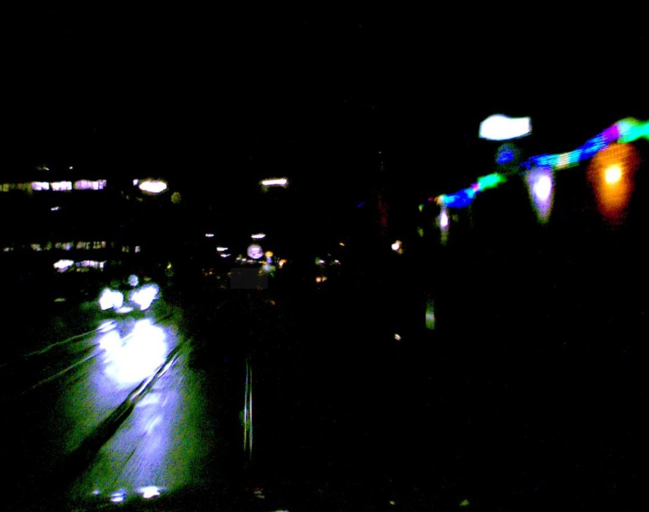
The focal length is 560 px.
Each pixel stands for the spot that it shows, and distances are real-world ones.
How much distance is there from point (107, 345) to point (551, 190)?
15907mm

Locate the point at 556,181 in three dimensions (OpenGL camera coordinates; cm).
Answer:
(757, 244, -2032)

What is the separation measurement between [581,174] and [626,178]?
2335 mm

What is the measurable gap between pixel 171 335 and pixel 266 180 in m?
26.4

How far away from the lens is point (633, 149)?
1668cm

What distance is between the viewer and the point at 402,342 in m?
12.4

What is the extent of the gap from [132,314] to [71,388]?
13848mm

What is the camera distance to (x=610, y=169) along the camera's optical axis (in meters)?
17.5

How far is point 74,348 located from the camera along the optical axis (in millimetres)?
11177

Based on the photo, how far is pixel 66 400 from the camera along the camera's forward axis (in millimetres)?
6316

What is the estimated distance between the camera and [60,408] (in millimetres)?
5983

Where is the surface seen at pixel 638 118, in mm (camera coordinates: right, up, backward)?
(8061, 3550, -16265)

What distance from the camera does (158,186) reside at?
37580 mm

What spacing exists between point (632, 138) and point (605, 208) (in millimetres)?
2153

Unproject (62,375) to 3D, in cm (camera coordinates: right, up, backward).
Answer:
(-404, -181, -792)

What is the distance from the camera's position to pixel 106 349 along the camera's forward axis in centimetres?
1068

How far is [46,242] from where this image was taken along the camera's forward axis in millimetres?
39929
